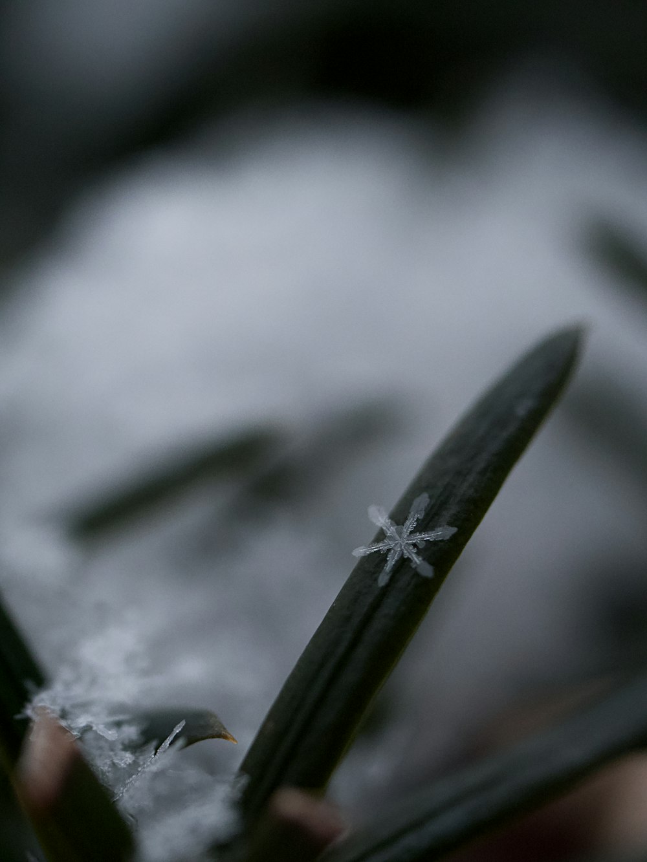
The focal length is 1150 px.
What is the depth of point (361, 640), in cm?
3.2
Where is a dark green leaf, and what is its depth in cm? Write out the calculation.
Position in the image: (406, 595)
Opposite edges: (248, 822), (569, 329)
Size in the image = sqrt((569 - 248)^2 + (822 - 329)^2) = 588 px
Physical size ≈ 1.7 cm
Distance = focal length * physical size / size in the image = 1150 * 1.7 / 588 = 3.3 cm
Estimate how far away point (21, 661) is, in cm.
3.5
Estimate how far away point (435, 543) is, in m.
0.033
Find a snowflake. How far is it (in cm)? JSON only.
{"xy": [403, 538], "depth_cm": 3.3}
